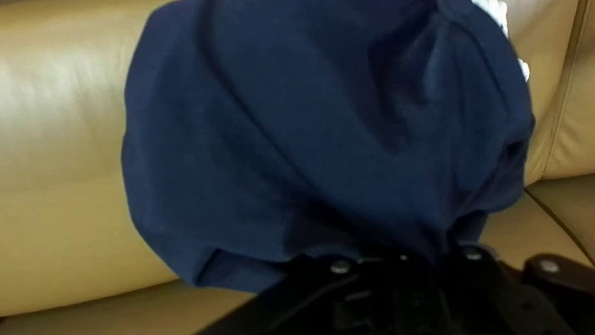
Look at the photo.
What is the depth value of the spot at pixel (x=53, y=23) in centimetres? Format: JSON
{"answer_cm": 65.4}
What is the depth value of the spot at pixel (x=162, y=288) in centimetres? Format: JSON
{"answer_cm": 93.5}
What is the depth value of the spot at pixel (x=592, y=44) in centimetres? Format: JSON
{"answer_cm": 77.5}
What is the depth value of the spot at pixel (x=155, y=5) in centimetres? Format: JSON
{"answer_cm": 65.9}
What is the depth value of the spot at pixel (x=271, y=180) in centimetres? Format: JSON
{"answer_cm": 13.0}
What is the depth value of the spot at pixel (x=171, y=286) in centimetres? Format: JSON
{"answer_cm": 93.3}
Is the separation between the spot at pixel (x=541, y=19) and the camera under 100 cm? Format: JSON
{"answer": true}
